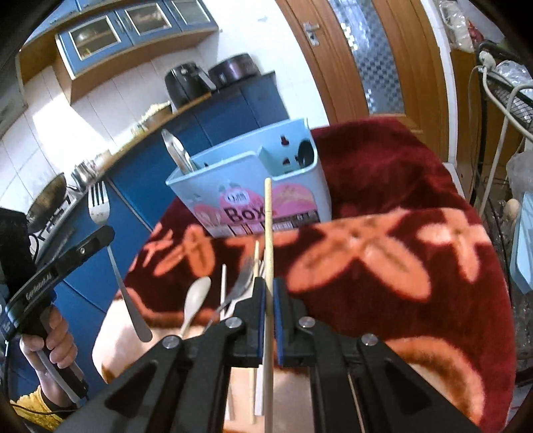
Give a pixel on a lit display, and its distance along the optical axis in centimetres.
lit display not found
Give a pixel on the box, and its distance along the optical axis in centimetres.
(x=253, y=187), 21cm
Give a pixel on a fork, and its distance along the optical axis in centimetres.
(x=243, y=280), 21cm
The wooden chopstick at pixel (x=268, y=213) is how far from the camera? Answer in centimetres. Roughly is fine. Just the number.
15
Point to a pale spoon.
(x=196, y=300)
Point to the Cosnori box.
not in the image
